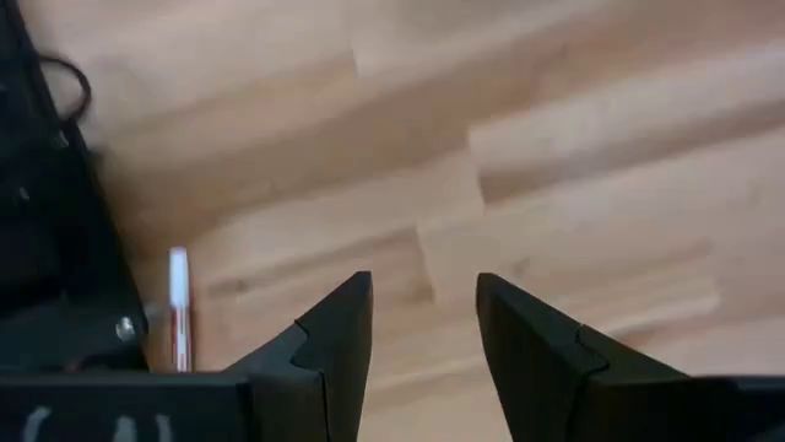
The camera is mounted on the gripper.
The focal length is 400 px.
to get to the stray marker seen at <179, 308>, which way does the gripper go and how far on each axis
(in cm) left: 13.9 cm, down: 7.2 cm and forward: 10.7 cm
